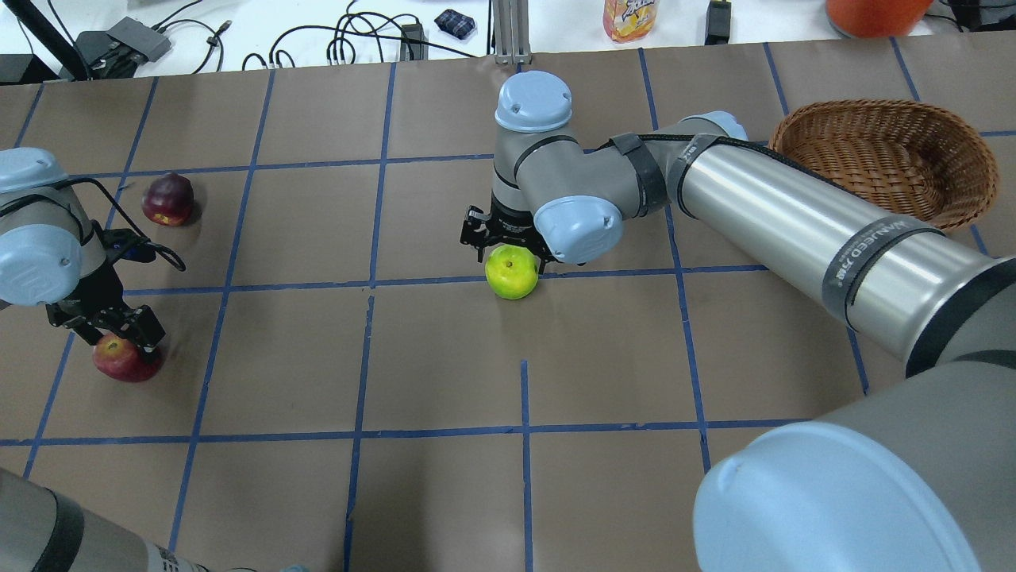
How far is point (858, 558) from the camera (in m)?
0.183
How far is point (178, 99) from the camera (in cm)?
108.9
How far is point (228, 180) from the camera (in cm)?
99.5
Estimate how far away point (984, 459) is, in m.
0.196
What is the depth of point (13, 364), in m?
0.868
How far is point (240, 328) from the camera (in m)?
0.872
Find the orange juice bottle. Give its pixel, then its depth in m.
(625, 21), 1.146 m
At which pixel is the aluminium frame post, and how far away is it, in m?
(511, 29), 0.995 m
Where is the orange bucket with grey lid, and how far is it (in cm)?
(869, 19), 109.5 cm
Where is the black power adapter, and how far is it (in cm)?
(718, 13), 118.0 cm
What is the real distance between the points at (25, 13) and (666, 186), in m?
1.341
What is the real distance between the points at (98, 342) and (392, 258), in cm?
44.8
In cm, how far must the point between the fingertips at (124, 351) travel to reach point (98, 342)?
4.3
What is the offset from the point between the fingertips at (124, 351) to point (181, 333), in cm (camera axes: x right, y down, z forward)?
5.5, -2.3, 5.1
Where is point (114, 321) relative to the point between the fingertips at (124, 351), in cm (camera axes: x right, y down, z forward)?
3.2, -4.9, -6.4
